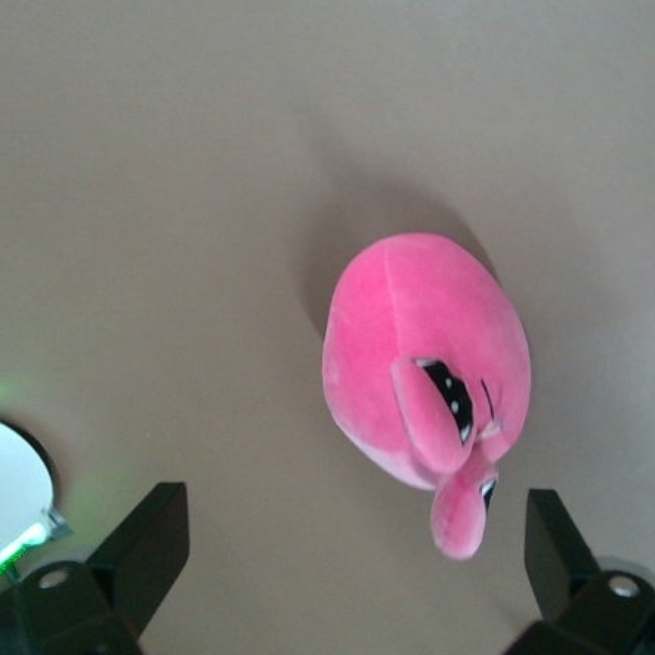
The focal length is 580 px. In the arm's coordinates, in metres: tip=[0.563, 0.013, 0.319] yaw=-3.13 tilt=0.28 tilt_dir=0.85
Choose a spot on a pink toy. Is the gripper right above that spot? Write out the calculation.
Pink toy: pixel (419, 352)
Where the gripper would land: (437, 311)
Offset right in the image ≈ -0.007 m
Offset up in the image ≈ -0.017 m
Image right, in the arm's axes = (cos(yaw), sin(yaw)) = (cos(-3.13), sin(-3.13)) = (-1.000, -0.012)
Image up, in the arm's axes = (-sin(yaw), cos(yaw)) = (0.012, -1.000)
Move = offset right · image right + offset up · image up = -0.007 · (-1.000, -0.012) + (-0.017) · (0.012, -1.000) = (0.007, 0.017) m
Target = tip + move = (0.563, 0.013) + (0.007, 0.017) = (0.570, 0.030) m
Distance to move = √(0.007² + 0.017²) = 0.018 m
Lined up (within 0.02 m)? 0.018 < 0.02, so yes
